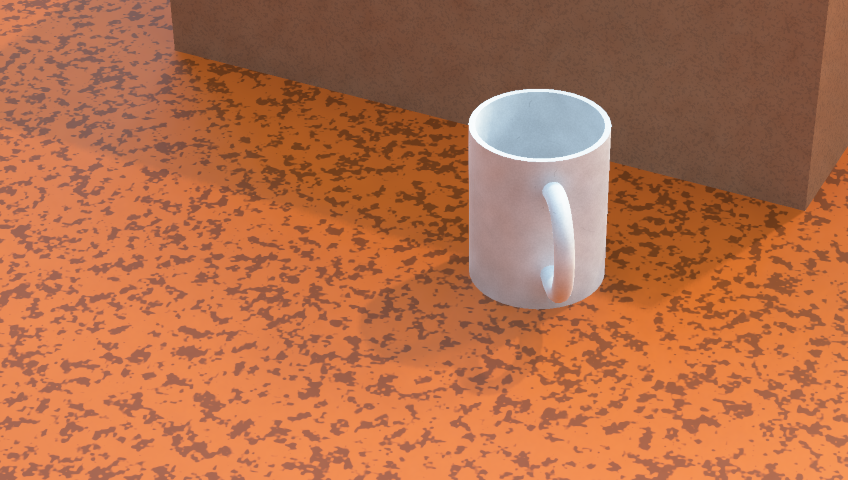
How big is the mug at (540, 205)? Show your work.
Physical size ≈ 10.9 cm
Opposite edges: (540, 89), (540, 308)
Size in pixels = 308 - 89 = 219 px
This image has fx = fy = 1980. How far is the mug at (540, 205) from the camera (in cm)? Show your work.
Distance = focal length · physical size / size in pixels = 1980 · 10.9 / 219 = 98.5 cm
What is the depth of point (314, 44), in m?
1.155
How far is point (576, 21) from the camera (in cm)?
106.0
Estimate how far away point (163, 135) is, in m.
1.127
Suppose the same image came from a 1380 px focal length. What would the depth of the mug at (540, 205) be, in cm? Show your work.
Distance = focal length · physical size / size in pixels = 1380 · 10.9 / 219 = 68.7 cm
